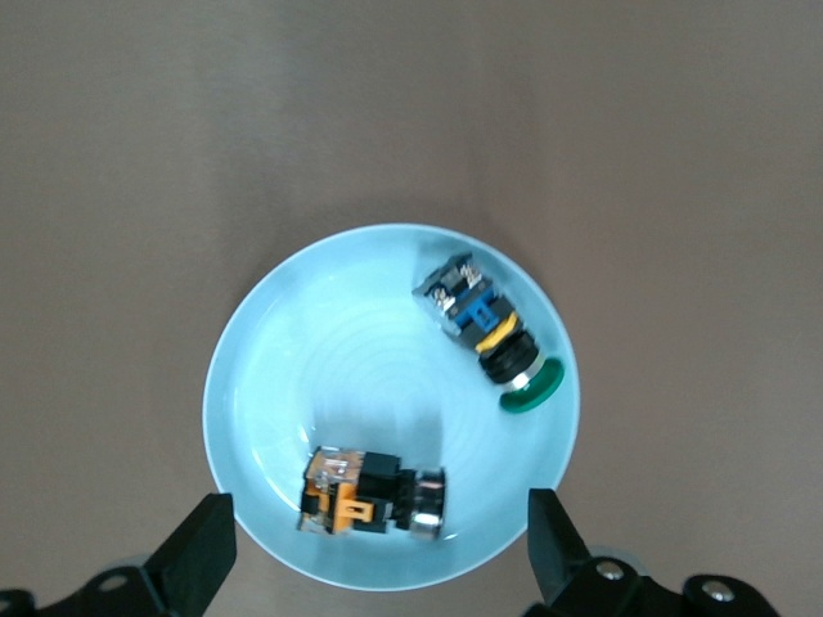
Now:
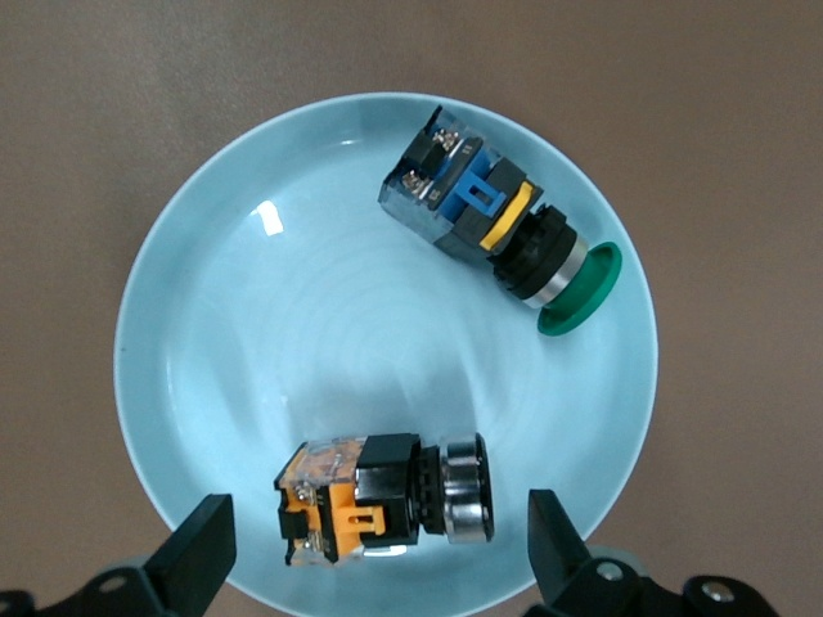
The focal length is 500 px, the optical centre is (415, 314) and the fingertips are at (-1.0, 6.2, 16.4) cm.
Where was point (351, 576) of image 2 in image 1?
[331, 547]
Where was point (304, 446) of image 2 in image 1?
[319, 449]
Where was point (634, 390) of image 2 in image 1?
[553, 458]
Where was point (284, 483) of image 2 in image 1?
[308, 475]
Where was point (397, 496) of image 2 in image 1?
[383, 499]
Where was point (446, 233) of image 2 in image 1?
[455, 334]
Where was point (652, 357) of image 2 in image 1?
[570, 439]
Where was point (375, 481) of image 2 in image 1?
[370, 486]
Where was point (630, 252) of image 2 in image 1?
[572, 368]
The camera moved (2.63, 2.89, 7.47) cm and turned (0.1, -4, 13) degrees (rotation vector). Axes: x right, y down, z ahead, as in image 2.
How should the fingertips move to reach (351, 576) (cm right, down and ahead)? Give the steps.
Same point in image 1: (331, 547)
Lens distortion: small
Corrected for the turn = (331, 547) rotated by (-0.1, 4, -13) degrees = (420, 556)
Shift in x = 420 − 351 = 69 px
Pixels from centre = 420 − 415 = 5 px
Depth = (focal length × move right − pixels from centre × move ahead) ÷ shift = (500 × 2.63 − 5 × 7.47) ÷ 69 = (1315 − 37.35) ÷ 69 = 1277.65 ÷ 69 = 18.5 cm
Right of the camera ≈ -2.4 cm
Down from the camera ≈ 9.8 cm
From the fingertips = (right, down, depth) − fingertips = (-2.4, 9.8, 18.5) − (-1.0, 6.2, 16.4) = (-1.4, 3.6, 2.1) cm
Would the fingertips close on that exact spot? no
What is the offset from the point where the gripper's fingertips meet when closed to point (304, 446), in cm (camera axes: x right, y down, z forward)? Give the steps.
Same point in image 1: (319, 449)
Lens distortion: small
Corrected for the turn = (319, 449) rotated by (-0.1, 4, -13) degrees = (387, 463)
Shift in x = 387 − 304 = 83 px
Pixels from centre = 387 − 415 = -28 px
Depth = (focal length × move right − pixels from centre × move ahead) ÷ shift = (500 × 2.63 − (-28) × 7.47) ÷ 83 = (1315 − (-209.16)) ÷ 83 = 1524.16 ÷ 83 = 18.4 cm
Right of the camera = (x − centre x) × depth ÷ focal length = (304 − 415) × 18.4 ÷ 500 = -4.1 cm
Down from the camera = (y − centre y) × depth ÷ focal length = (446 − 314) × 18.4 ÷ 500 = 4.9 cm
From the fingertips = (right, down, depth) − fingertips = (-4.1, 4.9, 18.4) − (-1.0, 6.2, 16.4) = (-3.1, -1.3, 2.0) cm
Would the fingertips close on that exact spot? no
